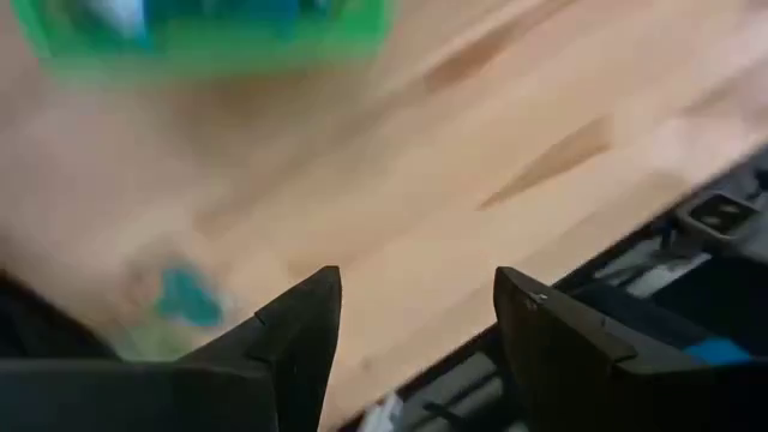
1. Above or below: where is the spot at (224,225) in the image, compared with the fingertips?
above
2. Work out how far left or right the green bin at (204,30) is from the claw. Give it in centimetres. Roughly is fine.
left 7 cm
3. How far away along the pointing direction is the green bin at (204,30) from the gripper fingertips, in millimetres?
54 mm
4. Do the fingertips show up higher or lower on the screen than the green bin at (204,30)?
lower
